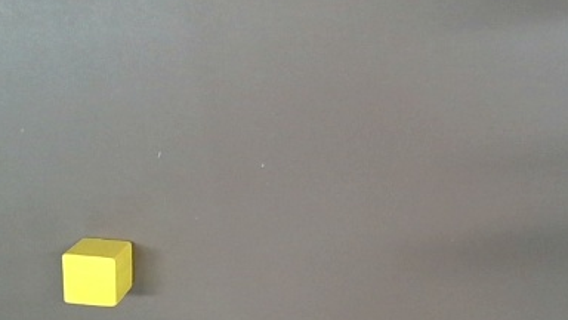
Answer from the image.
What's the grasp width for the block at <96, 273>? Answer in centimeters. About 6.4 cm.
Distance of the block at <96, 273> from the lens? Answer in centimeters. The camera is 52.3 cm from the block at <96, 273>.
